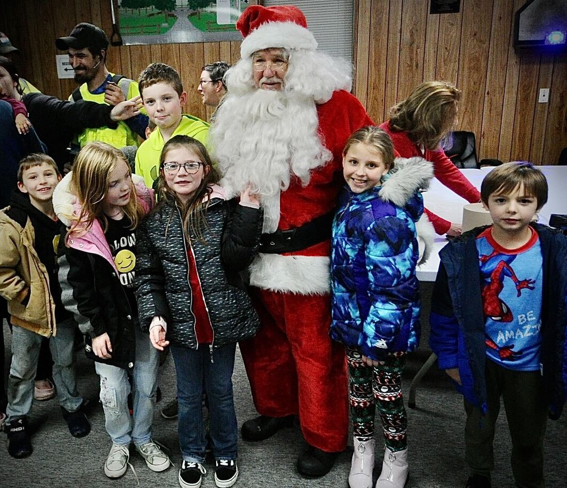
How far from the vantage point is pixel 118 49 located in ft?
16.6

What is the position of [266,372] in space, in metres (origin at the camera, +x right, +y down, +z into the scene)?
(-0.06, 0.47, 1.77)

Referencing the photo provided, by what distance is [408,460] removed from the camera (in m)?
1.77

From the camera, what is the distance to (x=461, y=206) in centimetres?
256

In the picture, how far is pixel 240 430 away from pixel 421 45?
12.9 feet

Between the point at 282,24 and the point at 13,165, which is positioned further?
the point at 13,165

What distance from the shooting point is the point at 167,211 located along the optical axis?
4.94 feet

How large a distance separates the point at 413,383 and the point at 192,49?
4.07m

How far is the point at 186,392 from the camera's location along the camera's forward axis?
1.60 metres

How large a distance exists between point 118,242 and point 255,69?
0.71 meters

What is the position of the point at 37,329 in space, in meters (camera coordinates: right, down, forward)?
(-0.92, 0.32, 1.82)

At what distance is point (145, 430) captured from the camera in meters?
1.75

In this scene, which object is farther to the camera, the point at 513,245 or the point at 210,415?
the point at 210,415

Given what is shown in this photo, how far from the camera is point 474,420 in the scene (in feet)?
4.81

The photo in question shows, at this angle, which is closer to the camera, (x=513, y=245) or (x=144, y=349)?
(x=513, y=245)

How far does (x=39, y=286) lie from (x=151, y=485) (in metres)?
0.81

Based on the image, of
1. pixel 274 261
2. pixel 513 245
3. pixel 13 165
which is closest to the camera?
pixel 513 245

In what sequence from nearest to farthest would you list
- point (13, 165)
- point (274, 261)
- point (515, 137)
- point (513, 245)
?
point (513, 245) < point (274, 261) < point (13, 165) < point (515, 137)

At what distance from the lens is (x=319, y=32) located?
472 cm

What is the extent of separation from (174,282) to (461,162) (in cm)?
360

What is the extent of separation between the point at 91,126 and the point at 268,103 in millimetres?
1146

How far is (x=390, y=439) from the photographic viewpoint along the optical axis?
5.10ft

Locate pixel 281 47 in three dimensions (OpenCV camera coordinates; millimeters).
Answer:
(-5, -612, 1528)
